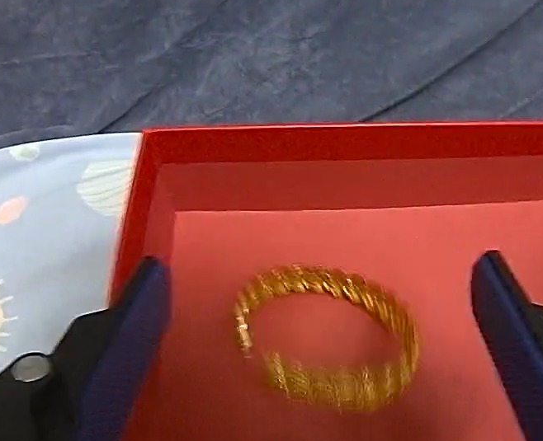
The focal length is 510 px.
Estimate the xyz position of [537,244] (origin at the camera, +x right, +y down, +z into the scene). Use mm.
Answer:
(105, 13, 185)

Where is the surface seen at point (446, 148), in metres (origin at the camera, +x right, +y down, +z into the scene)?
(0.060, -0.024, 0.168)

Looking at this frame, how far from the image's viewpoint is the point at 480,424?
0.155 m

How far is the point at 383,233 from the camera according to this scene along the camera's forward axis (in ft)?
0.631

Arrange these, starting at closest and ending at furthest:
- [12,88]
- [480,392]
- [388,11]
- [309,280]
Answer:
[480,392]
[309,280]
[388,11]
[12,88]

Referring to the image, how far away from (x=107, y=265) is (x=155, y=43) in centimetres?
48.6

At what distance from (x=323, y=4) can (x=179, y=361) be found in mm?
490

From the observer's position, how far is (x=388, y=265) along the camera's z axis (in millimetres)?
186

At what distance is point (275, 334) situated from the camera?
176mm

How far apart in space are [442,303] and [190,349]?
0.091 m

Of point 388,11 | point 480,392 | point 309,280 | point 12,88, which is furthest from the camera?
point 12,88

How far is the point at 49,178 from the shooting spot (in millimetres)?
207

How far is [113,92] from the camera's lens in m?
0.666

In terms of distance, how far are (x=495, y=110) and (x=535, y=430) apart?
2.028 feet

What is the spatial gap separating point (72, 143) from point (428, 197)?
6.12 inches

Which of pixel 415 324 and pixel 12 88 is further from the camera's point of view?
pixel 12 88

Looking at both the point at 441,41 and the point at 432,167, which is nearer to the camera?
the point at 432,167

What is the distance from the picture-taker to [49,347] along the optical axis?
0.173 m

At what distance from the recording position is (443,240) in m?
0.190

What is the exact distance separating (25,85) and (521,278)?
708 mm

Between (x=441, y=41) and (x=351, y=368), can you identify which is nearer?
(x=351, y=368)

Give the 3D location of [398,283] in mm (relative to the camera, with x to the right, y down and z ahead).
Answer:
(46, 24, 183)

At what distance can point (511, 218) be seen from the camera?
0.191 meters
